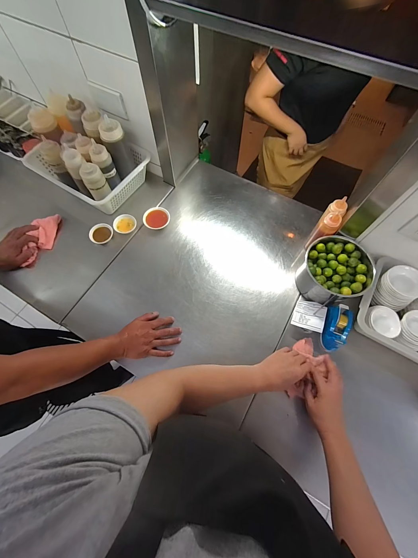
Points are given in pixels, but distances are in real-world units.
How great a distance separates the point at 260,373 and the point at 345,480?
224 millimetres

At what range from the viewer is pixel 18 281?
28.45 inches

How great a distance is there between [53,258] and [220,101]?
1226 mm

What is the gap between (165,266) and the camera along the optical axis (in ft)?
2.412

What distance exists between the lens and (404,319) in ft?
1.897

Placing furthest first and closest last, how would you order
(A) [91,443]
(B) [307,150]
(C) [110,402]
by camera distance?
(B) [307,150]
(C) [110,402]
(A) [91,443]

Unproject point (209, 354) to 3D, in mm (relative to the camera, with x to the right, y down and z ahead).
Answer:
(2, 204, 631)

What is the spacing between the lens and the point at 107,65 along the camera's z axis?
2.289 ft

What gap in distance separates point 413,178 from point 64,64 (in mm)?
935

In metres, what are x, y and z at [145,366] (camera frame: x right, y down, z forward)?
(-0.171, 0.233, 0.626)

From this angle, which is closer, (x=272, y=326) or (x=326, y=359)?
(x=326, y=359)

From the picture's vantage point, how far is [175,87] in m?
0.628

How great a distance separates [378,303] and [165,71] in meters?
0.799

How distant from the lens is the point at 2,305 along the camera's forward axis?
1.689 metres

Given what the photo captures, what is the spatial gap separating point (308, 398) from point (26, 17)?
1.218 m

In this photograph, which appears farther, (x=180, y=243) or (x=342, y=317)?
(x=180, y=243)

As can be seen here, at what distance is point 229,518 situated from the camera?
0.203m

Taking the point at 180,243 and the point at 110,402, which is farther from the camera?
the point at 180,243

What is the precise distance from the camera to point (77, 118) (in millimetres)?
715

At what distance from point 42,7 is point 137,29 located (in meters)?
0.311

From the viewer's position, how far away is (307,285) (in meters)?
0.677

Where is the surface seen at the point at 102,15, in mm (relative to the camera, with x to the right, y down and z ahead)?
(-281, -693, 616)

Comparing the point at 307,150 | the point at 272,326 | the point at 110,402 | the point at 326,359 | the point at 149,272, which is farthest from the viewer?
the point at 307,150
